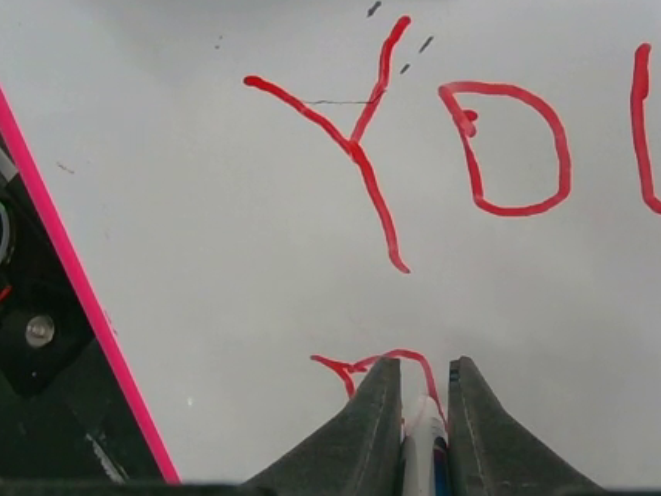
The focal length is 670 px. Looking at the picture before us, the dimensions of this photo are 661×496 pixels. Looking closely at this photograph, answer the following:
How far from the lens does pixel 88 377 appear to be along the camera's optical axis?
0.40 meters

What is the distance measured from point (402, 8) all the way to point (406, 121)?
0.03 m

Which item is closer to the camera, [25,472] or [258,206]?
[258,206]

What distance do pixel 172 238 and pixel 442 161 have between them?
0.276ft

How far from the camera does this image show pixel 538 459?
3.32 inches

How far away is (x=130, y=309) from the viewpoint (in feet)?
0.72

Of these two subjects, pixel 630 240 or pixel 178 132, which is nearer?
pixel 630 240

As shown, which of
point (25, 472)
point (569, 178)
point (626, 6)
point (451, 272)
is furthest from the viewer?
point (25, 472)

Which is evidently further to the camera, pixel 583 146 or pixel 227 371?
pixel 227 371

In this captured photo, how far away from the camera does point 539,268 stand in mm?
168

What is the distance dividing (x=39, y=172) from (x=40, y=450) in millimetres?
244

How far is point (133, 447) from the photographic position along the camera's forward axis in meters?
0.37

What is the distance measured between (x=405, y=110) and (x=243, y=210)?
55mm

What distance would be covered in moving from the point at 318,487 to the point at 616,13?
113 millimetres

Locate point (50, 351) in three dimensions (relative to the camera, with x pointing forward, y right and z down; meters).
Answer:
(0.405, -0.157, 0.060)

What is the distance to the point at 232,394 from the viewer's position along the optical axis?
226mm

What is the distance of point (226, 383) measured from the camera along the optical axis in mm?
224

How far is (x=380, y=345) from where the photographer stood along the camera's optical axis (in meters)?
0.20

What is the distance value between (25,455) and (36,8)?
296 mm

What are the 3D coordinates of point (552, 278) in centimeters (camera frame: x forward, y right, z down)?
(16.8, 5.8, 0.8)

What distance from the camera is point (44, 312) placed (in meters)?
0.41

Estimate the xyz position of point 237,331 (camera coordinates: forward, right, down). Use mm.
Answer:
(212, -28, 26)

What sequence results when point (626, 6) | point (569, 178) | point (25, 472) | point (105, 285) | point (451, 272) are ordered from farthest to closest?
point (25, 472) → point (105, 285) → point (451, 272) → point (569, 178) → point (626, 6)
